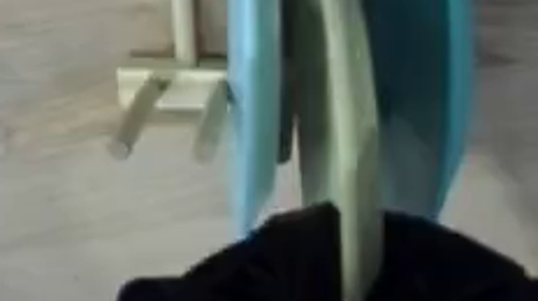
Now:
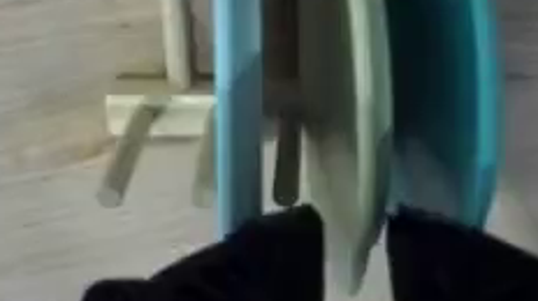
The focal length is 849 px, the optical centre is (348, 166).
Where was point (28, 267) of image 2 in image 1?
[47, 240]
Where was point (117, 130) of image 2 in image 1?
[126, 101]
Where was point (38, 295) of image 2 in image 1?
[55, 268]
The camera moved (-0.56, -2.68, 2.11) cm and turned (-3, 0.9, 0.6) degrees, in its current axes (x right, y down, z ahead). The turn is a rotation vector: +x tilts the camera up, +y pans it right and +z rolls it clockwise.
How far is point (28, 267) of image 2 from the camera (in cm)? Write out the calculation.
Match in image 1: (47, 240)
Lens distortion: small
Without the rotation = (47, 240) rotated by (3, -0.9, -0.6) degrees = (33, 199)
Shift in y = 199 − 267 = -68 px
Pixels from centre = 199 − 166 = 33 px
Depth = (focal length × move down − pixels from centre × move ahead) ÷ shift = (849 × (-2.68) − 33 × 2.11) ÷ (-68) = (-2275.32 − 69.63) ÷ (-68) = -2344.95 ÷ (-68) = 34.5 cm
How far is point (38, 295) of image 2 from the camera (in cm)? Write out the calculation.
Match in image 1: (55, 268)
Lens distortion: small
Without the rotation = (55, 268) rotated by (3, -0.9, -0.6) degrees = (42, 227)
Shift in y = 227 − 295 = -68 px
Pixels from centre = 227 − 166 = 61 px
Depth = (focal length × move down − pixels from centre × move ahead) ÷ shift = (849 × (-2.68) − 61 × 2.11) ÷ (-68) = (-2275.32 − 128.71) ÷ (-68) = -2404.03 ÷ (-68) = 35.4 cm
